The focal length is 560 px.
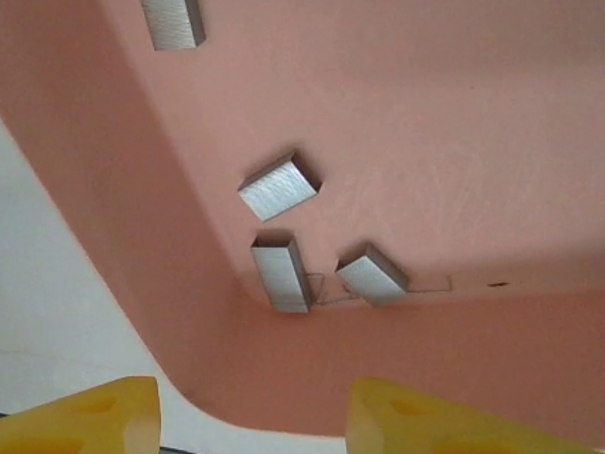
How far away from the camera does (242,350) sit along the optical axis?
0.580ft

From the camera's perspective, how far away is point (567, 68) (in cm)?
12.0

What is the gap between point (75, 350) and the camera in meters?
0.242

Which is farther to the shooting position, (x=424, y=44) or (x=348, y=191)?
(x=348, y=191)

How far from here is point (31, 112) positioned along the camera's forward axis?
0.119 m

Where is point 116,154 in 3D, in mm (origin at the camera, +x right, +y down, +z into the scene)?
(-48, -19, 140)

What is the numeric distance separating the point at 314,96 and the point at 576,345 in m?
0.089

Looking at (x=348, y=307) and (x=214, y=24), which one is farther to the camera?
(x=348, y=307)

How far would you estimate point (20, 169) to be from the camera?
0.607 feet

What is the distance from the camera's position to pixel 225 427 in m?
0.242

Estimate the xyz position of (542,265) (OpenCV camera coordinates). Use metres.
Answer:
(0.061, 0.010, 0.149)

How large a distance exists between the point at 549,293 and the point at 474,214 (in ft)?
0.098

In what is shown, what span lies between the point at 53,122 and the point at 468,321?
0.120m

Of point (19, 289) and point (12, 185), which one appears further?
point (19, 289)

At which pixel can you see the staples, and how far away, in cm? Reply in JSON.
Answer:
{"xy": [279, 187], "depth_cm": 15.3}

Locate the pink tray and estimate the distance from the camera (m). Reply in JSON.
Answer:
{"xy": [461, 77], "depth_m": 0.127}

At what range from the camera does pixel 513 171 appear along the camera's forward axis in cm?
13.7

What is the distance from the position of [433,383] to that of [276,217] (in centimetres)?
6.2

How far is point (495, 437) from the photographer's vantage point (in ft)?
0.241
